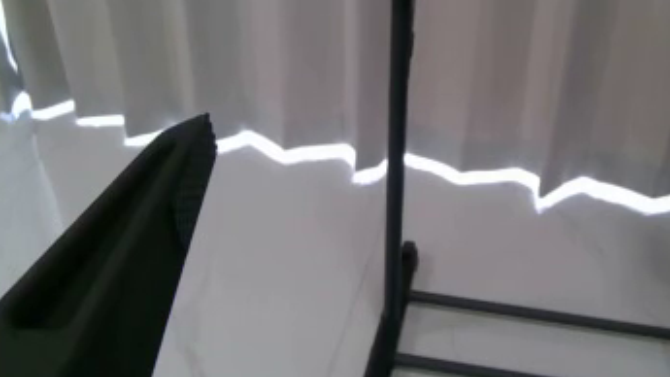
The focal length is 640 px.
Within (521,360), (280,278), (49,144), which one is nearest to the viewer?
(521,360)

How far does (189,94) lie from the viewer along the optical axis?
1.528 metres

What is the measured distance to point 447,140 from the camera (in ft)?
4.710

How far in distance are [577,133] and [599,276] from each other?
1.248 feet

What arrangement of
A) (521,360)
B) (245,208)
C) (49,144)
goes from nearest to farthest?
(521,360)
(245,208)
(49,144)

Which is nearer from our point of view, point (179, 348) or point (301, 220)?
point (179, 348)

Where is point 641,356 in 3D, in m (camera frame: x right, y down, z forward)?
(0.485, 0.267, 0.959)

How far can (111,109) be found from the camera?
161.3 cm

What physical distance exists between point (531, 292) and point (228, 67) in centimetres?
86.0

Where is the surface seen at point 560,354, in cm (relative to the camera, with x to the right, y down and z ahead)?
(35.5, 26.1, 96.8)

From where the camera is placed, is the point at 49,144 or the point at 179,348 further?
the point at 49,144

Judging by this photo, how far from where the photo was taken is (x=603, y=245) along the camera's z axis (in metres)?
1.188

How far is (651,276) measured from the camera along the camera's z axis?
111.0 centimetres

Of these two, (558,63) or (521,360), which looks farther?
(558,63)

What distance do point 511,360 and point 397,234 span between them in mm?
280

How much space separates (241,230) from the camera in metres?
1.235

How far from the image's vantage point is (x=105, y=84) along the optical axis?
1.580 metres

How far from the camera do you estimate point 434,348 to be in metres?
0.986

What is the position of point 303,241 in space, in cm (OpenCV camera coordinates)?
(-5.3, 9.9, 120.0)

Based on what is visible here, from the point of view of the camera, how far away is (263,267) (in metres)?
1.144

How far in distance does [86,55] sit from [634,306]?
131.2 centimetres

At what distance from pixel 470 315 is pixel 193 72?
0.860 meters

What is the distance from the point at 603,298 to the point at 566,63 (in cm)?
48.1
